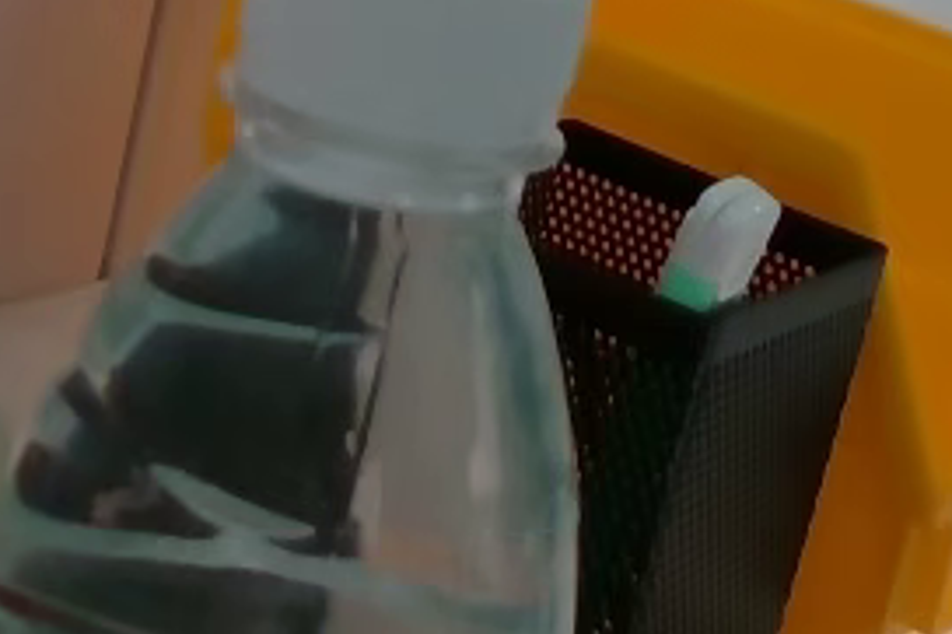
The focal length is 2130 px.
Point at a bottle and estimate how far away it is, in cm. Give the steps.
Pixel: (302, 520)
Edges: (73, 366), (570, 447)
Span in pixels = sqrt((570 - 73)**2 + (447 - 366)**2) = 504 px
Real span ~ 4.8 cm
Distance = focal length * real span / span in pixels = 2130 * 4.8 / 504 = 20.3 cm
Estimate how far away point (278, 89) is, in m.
0.191
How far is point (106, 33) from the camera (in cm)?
52.9
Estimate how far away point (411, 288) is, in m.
0.198
